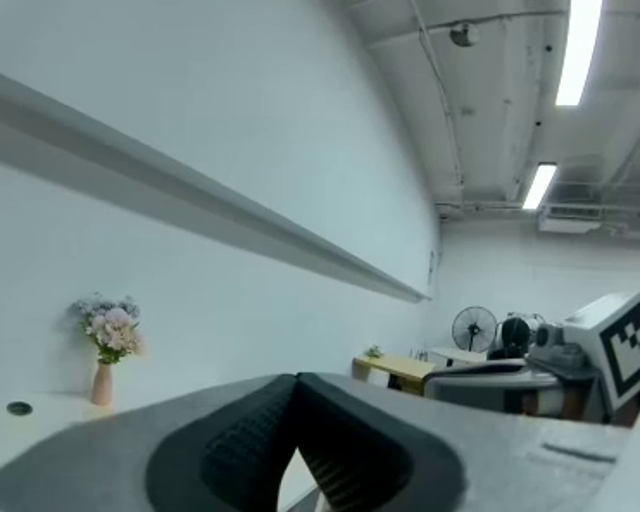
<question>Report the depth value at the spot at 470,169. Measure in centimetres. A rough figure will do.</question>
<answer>Approximately 337 cm.</answer>
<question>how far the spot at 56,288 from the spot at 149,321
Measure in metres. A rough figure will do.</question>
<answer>Estimated: 0.31 m.</answer>
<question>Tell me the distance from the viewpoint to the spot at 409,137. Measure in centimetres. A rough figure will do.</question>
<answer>Around 269 cm.</answer>
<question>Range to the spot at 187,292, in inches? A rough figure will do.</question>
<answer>Depth: 34 in.</answer>
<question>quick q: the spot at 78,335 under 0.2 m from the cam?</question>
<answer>nope</answer>
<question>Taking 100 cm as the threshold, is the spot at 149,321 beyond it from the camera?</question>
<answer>nope</answer>
